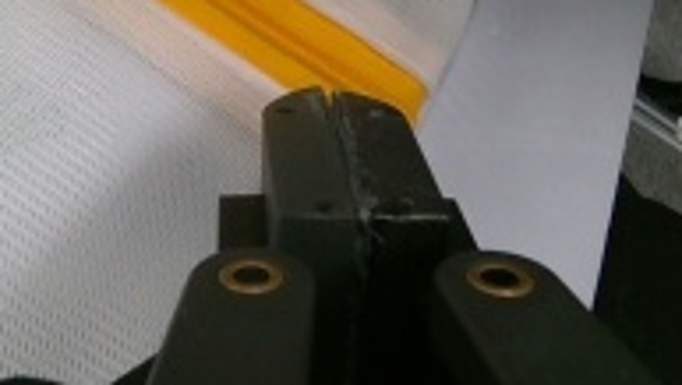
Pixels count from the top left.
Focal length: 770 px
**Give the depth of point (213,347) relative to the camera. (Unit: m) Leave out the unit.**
0.061

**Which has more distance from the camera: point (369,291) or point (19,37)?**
point (19,37)

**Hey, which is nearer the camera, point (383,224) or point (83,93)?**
point (383,224)

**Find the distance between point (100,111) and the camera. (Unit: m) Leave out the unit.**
0.100

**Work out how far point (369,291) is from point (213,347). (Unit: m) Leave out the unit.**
0.021

